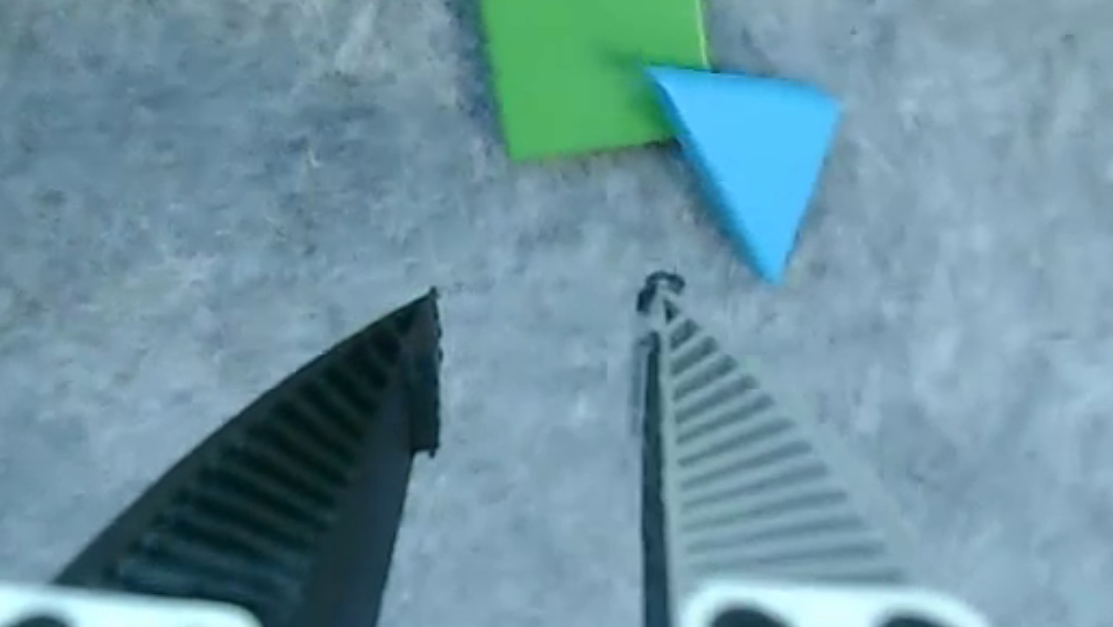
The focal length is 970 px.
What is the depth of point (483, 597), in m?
0.202
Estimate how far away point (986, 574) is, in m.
0.185
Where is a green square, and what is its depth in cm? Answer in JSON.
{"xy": [595, 7], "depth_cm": 15.6}
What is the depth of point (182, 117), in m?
0.180
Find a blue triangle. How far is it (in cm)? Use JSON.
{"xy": [755, 132], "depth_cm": 15.5}
